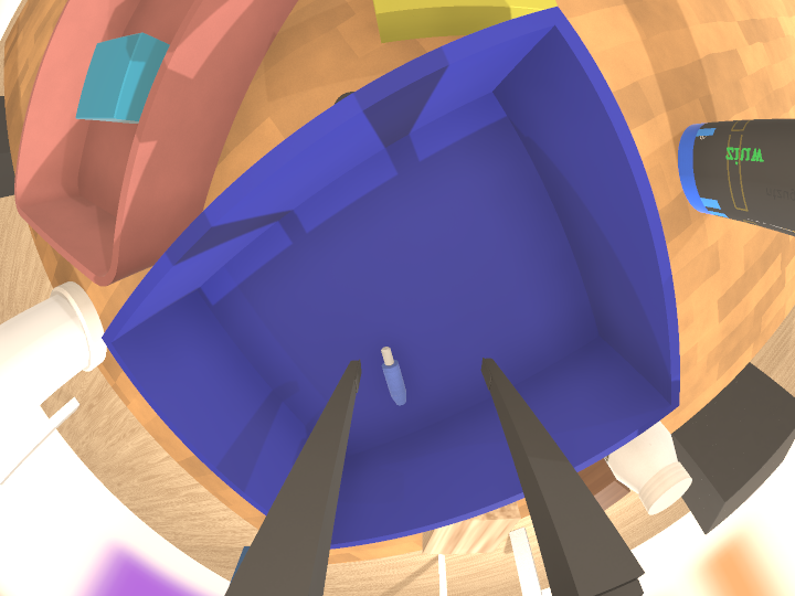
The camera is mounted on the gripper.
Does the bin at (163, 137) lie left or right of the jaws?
left
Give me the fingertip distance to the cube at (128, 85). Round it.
approx. 22 cm
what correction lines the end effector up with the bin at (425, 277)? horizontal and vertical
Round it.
right 0 cm, then up 4 cm
